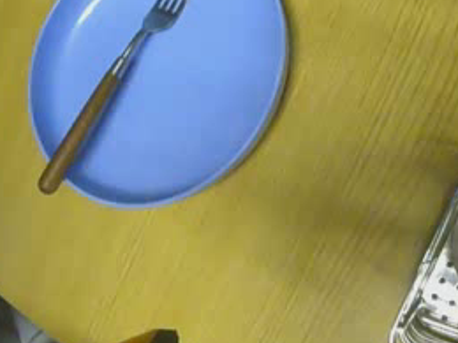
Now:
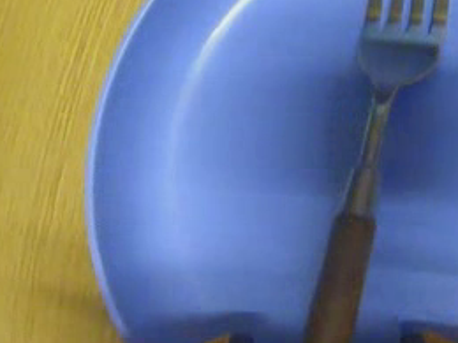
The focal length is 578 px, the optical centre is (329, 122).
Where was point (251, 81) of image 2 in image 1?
[101, 22]
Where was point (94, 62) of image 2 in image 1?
[55, 0]
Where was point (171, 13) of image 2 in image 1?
out of view
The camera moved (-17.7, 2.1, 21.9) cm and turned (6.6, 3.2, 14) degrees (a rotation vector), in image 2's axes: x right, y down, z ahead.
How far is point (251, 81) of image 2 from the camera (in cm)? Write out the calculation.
Same point in image 1: (101, 22)
Lens distortion: too large to triangulate
Estimated depth: about 17.5 cm
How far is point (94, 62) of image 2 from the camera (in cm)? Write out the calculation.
Same point in image 1: (55, 0)
Lens distortion: too large to triangulate
Estimated depth: about 20.7 cm
